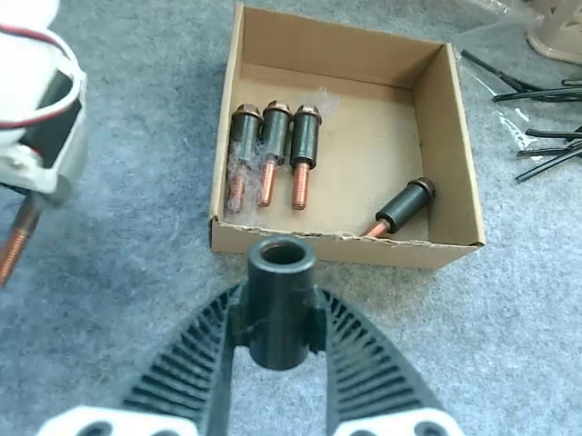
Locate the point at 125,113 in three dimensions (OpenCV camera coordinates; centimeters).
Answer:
(-11.6, -6.9, 27.2)

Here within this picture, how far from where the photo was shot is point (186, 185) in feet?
0.854

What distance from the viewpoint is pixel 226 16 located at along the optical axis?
32.5 centimetres

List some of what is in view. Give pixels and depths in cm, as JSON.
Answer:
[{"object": "black sleeve", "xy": [283, 272], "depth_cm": 10.4}, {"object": "cardboard box", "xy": [346, 247], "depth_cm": 23.1}]

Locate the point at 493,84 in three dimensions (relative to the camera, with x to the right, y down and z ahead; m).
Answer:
(0.167, -0.116, 0.358)

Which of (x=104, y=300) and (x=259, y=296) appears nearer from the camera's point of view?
(x=259, y=296)

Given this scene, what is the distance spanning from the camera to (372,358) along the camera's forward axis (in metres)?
0.093

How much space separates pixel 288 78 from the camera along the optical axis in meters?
0.311

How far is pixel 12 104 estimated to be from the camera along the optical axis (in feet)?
0.409

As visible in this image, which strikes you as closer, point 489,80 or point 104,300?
point 104,300

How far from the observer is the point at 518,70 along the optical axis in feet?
1.227

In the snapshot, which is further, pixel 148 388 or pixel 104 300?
pixel 104 300

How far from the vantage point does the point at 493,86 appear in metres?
0.357

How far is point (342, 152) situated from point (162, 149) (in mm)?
123

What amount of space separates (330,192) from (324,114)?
0.064m

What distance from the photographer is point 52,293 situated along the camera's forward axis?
0.219 metres

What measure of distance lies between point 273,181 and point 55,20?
196 mm

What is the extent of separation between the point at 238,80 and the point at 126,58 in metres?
0.079
